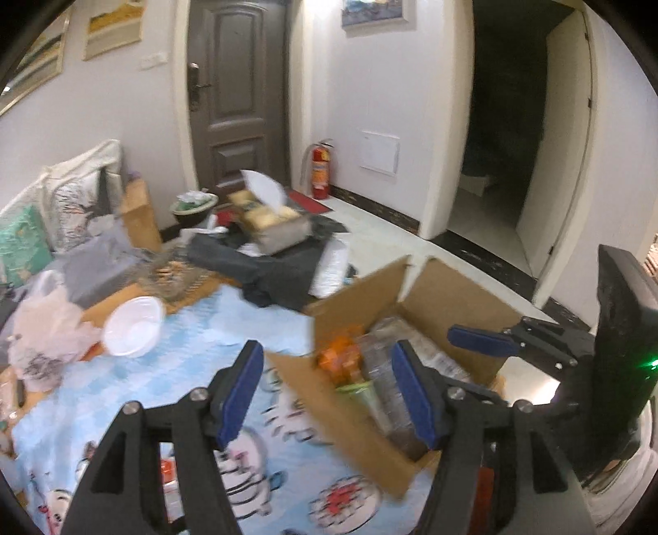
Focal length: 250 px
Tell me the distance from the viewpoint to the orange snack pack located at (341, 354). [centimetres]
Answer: Approximately 25.1 cm.
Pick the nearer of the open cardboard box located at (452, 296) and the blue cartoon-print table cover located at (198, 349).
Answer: The open cardboard box.
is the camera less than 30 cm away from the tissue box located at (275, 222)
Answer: No.
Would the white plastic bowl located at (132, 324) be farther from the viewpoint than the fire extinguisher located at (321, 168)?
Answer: No.
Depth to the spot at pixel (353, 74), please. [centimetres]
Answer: Approximately 134.9 cm.
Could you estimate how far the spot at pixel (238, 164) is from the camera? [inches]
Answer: Approximately 71.6 in.
